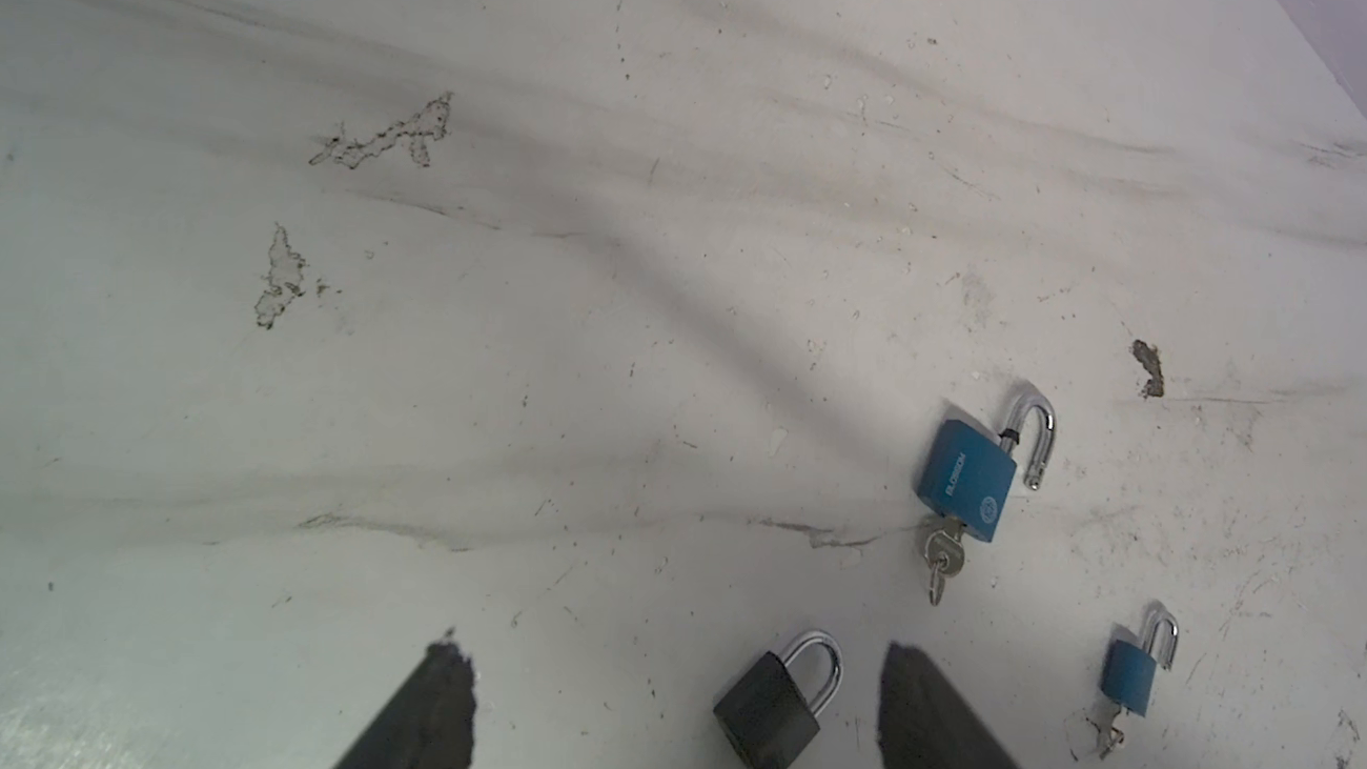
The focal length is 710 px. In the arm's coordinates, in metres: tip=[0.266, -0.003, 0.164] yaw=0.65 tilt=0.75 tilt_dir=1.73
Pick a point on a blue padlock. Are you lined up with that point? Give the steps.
Blue padlock: pixel (967, 477)
Spot straight below the gripper: (488, 538)
Offset right in the picture: about 0.191 m
Offset up in the picture: about 0.013 m
Picture right, in the arm's axes = (cos(yaw), sin(yaw)) = (cos(0.65), sin(0.65)) = (0.796, 0.605)
Picture up, in the arm's axes = (-sin(yaw), cos(yaw)) = (-0.605, 0.796)
Move = offset right * picture right + offset up * picture up = 0.191 * (0.796, 0.605) + 0.013 * (-0.605, 0.796) = (0.144, 0.126) m
New position = tip + move = (0.266, -0.003) + (0.144, 0.126) = (0.410, 0.123) m
Distance to move = sqrt(0.144^2 + 0.126^2) = 0.191 m
Lined up (within 0.02 m)? 0.191 >= 0.02, so no
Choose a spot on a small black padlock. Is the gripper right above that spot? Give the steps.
Small black padlock: pixel (763, 713)
Spot straight below the gripper: (488, 538)
Offset right in the picture: about 0.095 m
Offset up in the picture: about -0.060 m
Picture right, in the arm's axes = (cos(yaw), sin(yaw)) = (cos(0.65), sin(0.65)) = (0.796, 0.605)
Picture up, in the arm's axes = (-sin(yaw), cos(yaw)) = (-0.605, 0.796)
Move = offset right * picture right + offset up * picture up = 0.095 * (0.796, 0.605) + (-0.060) * (-0.605, 0.796) = (0.112, 0.010) m
New position = tip + move = (0.266, -0.003) + (0.112, 0.010) = (0.378, 0.007) m
Distance to move = sqrt(0.112^2 + 0.010^2) = 0.112 m
Lined up (within 0.02 m)? 0.112 >= 0.02, so no
